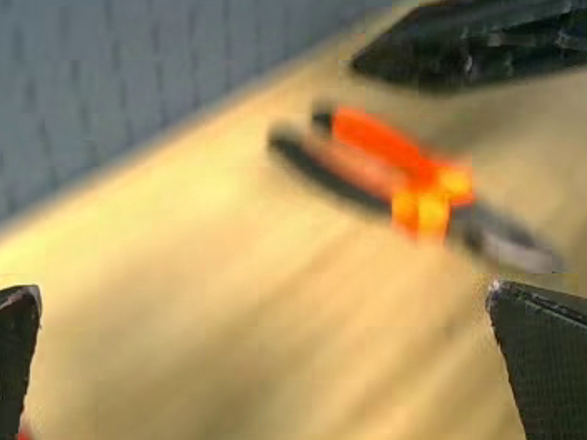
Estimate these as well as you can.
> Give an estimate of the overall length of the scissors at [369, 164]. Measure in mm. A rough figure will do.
about 149 mm
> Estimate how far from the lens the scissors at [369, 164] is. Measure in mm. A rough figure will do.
about 352 mm
